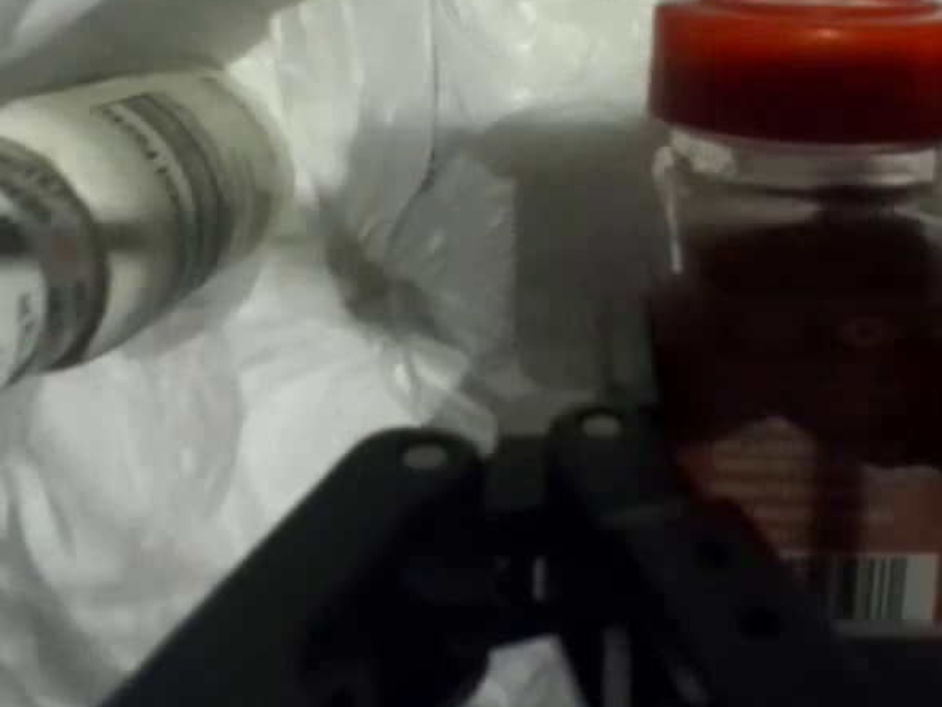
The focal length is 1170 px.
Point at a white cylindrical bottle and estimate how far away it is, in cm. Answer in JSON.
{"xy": [147, 173], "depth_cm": 19.1}
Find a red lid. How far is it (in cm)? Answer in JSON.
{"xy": [818, 78], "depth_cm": 13.6}
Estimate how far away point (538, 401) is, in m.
0.245
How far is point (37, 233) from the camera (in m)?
0.166
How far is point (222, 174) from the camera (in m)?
0.213
